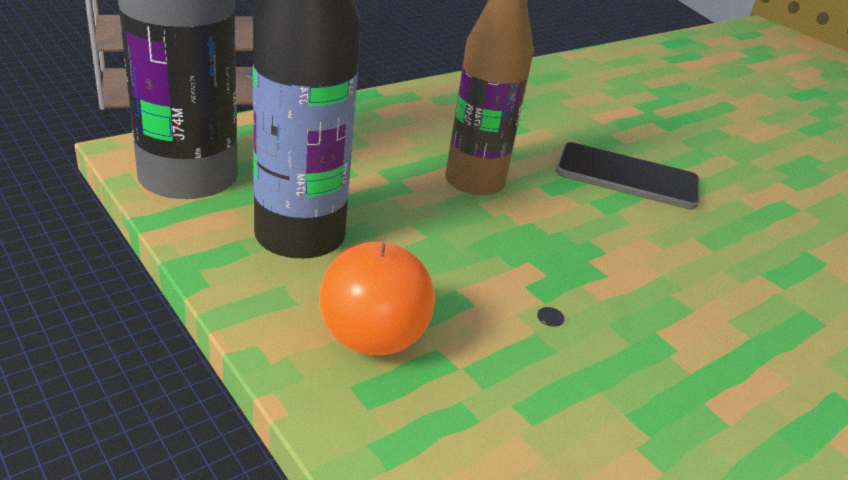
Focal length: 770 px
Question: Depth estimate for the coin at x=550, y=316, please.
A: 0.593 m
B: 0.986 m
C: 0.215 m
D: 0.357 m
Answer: A: 0.593 m

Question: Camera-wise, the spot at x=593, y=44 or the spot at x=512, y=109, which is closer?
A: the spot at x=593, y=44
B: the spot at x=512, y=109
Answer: B: the spot at x=512, y=109

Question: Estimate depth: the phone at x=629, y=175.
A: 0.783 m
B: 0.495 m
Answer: A: 0.783 m

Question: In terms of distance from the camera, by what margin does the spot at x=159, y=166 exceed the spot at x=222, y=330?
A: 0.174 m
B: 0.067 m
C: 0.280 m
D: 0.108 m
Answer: D: 0.108 m

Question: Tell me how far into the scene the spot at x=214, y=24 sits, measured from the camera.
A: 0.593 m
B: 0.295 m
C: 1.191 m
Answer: A: 0.593 m

